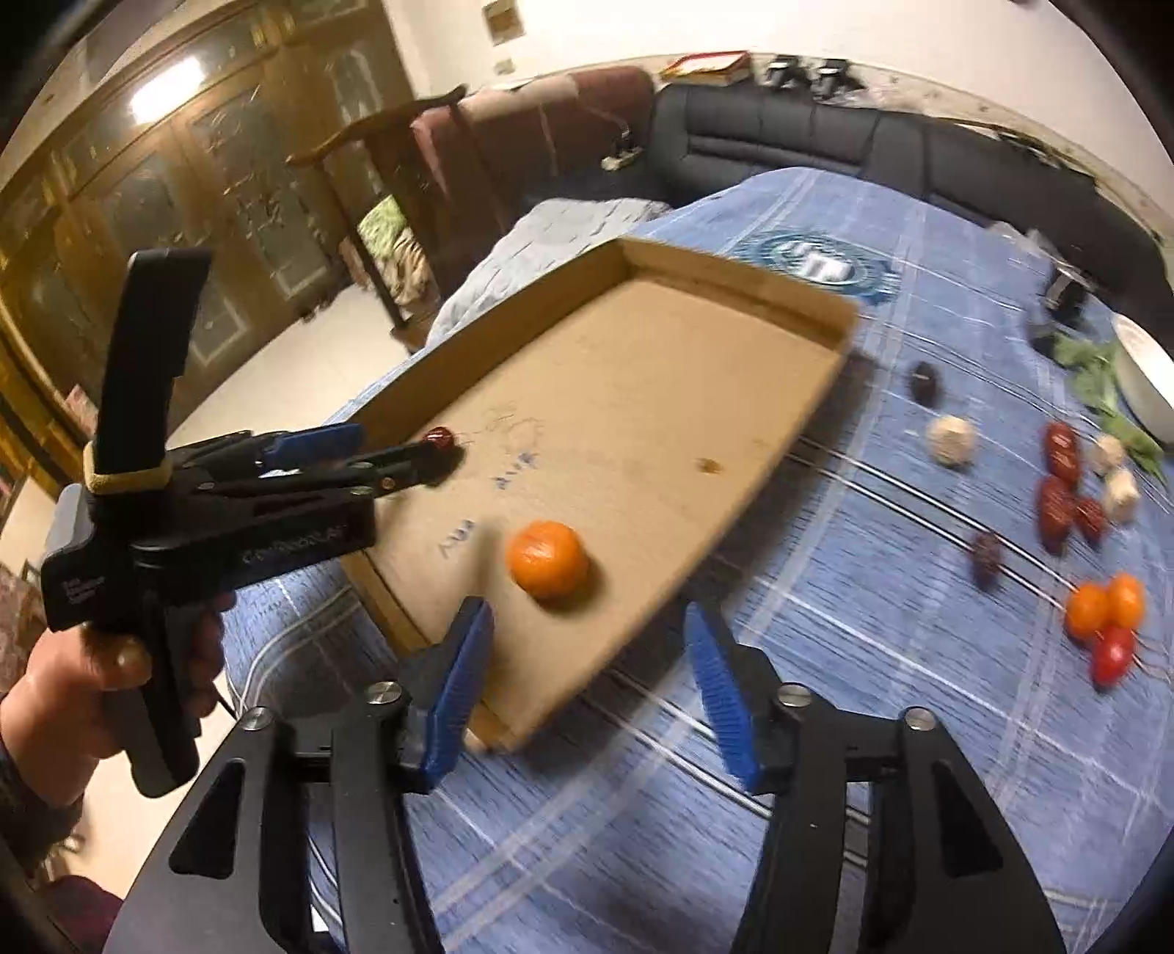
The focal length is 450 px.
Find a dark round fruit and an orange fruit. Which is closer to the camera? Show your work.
Dark round fruit: at (923, 379), depth ≈ 20.5 cm
Orange fruit: at (548, 561), depth ≈ 17.1 cm
Compare the depths: 17.1 < 20.5
Closer to the camera: orange fruit
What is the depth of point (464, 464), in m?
0.243
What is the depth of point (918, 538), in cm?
17.0
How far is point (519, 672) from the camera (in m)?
0.171
